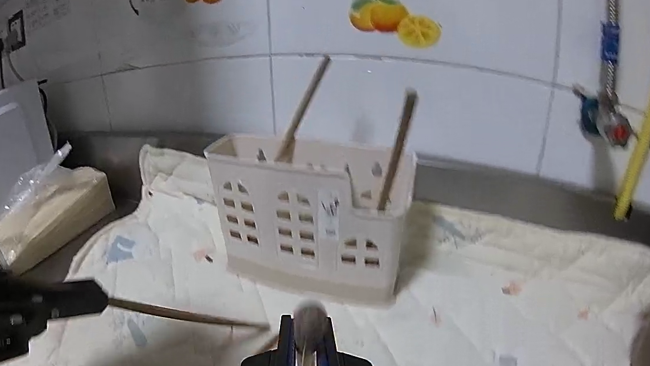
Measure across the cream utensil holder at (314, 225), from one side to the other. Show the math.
True size ≈ 15.1 cm
Edge pixels: (297, 289), (312, 140)
Apparent size = √((312 − 297)² + (289 − 140)²) = 150 px
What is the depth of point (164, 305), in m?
0.36
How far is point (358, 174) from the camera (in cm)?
34.6
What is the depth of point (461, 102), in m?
0.35
